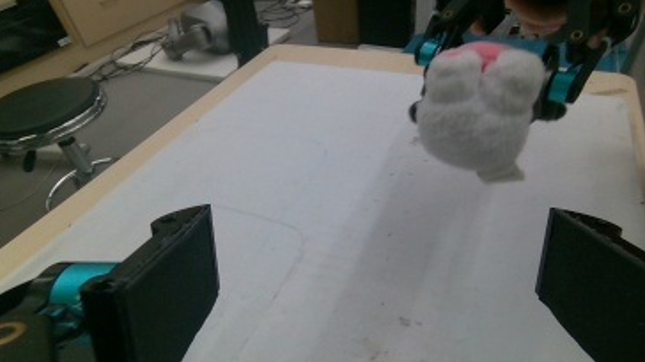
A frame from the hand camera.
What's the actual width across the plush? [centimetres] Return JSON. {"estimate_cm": 4.6}
